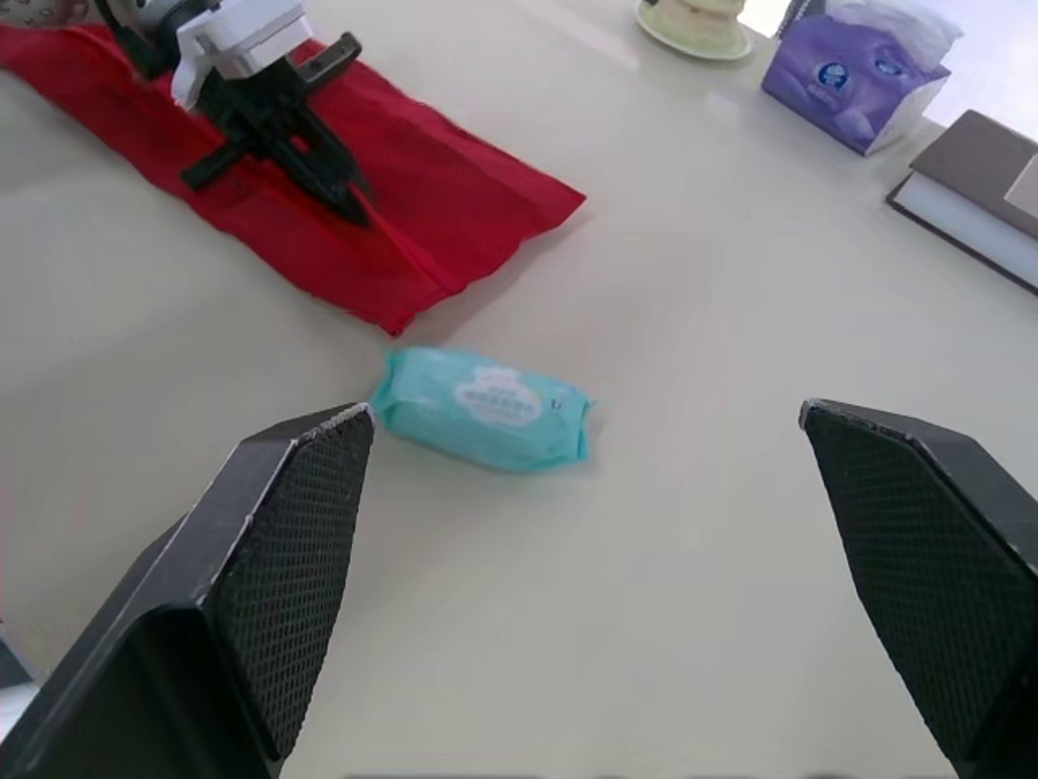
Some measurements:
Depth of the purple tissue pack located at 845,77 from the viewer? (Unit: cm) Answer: 52.0cm
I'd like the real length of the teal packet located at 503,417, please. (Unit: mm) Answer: 99mm
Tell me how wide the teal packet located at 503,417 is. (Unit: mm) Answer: 46mm
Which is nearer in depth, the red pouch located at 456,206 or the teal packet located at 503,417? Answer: the teal packet
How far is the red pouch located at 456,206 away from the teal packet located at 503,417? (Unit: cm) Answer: 16.5cm
